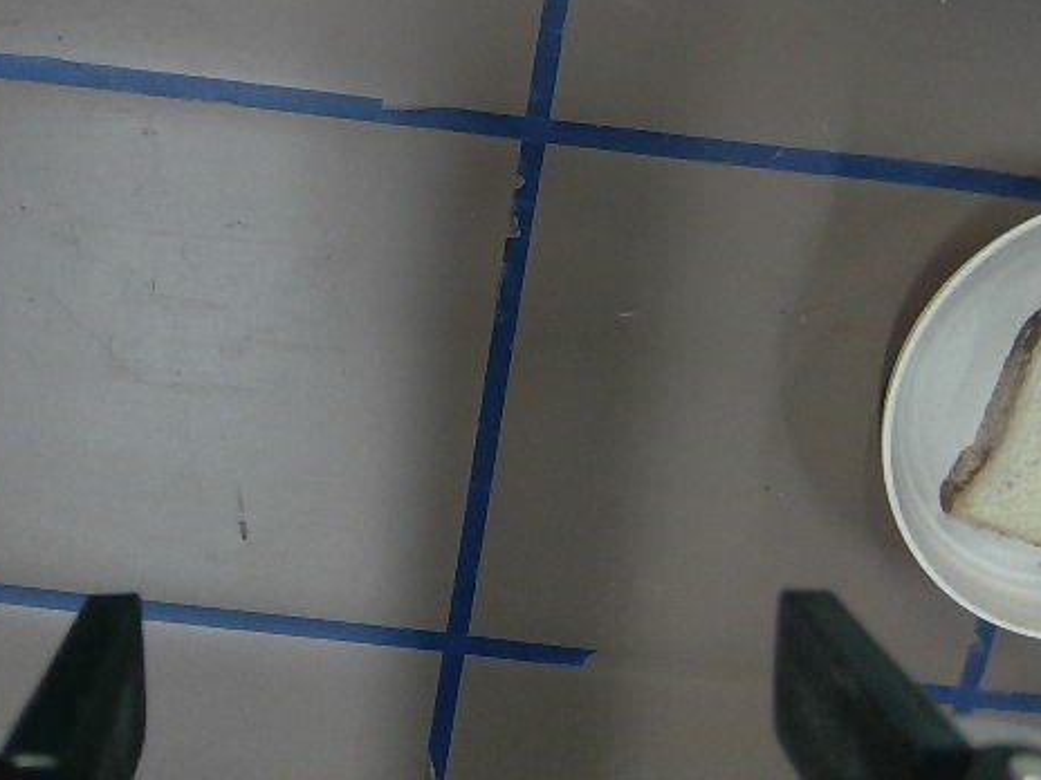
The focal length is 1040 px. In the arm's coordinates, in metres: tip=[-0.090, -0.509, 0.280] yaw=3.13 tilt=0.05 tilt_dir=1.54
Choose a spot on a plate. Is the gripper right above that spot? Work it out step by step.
Plate: at (1024, 588)
Where the gripper would land: (403, 271)
Offset right in the picture ≈ 0.272 m
Offset up in the picture ≈ -0.147 m
Picture right, in the arm's axes = (cos(yaw), sin(yaw)) = (cos(3.13), sin(3.13)) = (-1.000, 0.012)
Picture up, in the arm's axes = (-sin(yaw), cos(yaw)) = (-0.012, -1.000)
Move = offset right * picture right + offset up * picture up = 0.272 * (-1.000, 0.012) + (-0.147) * (-0.012, -1.000) = (-0.270, 0.150) m
Goal = tip + move = (-0.090, -0.509) + (-0.270, 0.150) = (-0.360, -0.359) m
Length of the move = sqrt((-0.270)^2 + 0.150^2) = 0.309 m
Lined up (within 0.02 m)? 0.309 >= 0.02, so no
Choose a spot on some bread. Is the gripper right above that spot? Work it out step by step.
Bread: at (1015, 483)
Where the gripper would land: (403, 271)
Offset right in the picture ≈ 0.257 m
Offset up in the picture ≈ -0.093 m
Picture right, in the arm's axes = (cos(yaw), sin(yaw)) = (cos(3.13), sin(3.13)) = (-1.000, 0.012)
Picture up, in the arm's axes = (-sin(yaw), cos(yaw)) = (-0.012, -1.000)
Move = offset right * picture right + offset up * picture up = 0.257 * (-1.000, 0.012) + (-0.093) * (-0.012, -1.000) = (-0.256, 0.096) m
Goal = tip + move = (-0.090, -0.509) + (-0.256, 0.096) = (-0.346, -0.413) m
Length of the move = sqrt((-0.256)^2 + 0.096^2) = 0.273 m
Lined up (within 0.02 m)? 0.273 >= 0.02, so no
